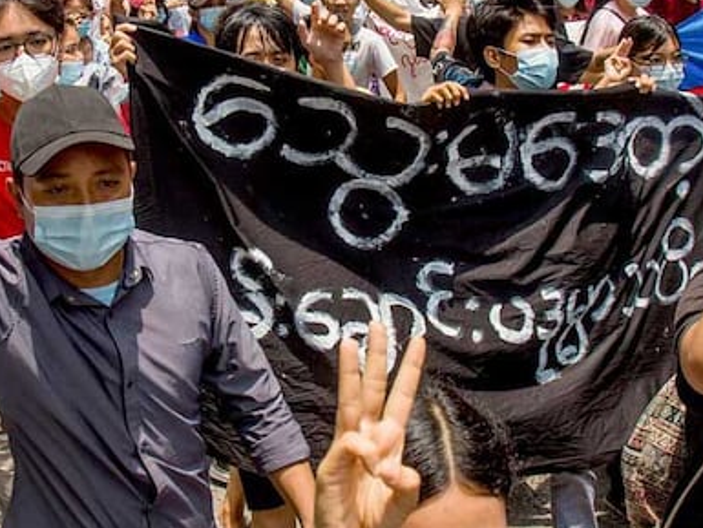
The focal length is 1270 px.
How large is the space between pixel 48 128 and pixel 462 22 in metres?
3.04

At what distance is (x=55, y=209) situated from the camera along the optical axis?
224cm

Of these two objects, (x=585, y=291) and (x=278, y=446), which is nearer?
(x=278, y=446)

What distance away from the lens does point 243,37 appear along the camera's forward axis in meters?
4.25

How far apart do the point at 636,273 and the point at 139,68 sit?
1615mm

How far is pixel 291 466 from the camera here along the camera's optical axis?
2395 mm

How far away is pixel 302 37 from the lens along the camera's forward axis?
213 inches

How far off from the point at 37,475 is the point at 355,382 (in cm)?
111

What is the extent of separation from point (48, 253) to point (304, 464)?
0.62 metres

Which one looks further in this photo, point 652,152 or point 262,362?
point 652,152

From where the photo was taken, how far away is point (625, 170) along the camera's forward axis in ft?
12.8

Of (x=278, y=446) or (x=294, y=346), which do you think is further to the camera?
(x=294, y=346)

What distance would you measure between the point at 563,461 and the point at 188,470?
167cm

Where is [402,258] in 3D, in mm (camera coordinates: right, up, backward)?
(151, 16, -3737)

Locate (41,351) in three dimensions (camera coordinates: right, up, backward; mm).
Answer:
(-542, -153, -2224)

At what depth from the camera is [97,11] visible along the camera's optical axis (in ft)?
23.7

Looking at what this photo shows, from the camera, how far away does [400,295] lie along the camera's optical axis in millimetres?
3719

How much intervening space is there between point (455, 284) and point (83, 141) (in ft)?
5.79

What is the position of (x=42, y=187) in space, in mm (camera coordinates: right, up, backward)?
(-549, 137, -2261)

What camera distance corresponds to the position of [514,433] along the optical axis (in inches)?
146

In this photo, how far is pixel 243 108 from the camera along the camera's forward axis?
361cm
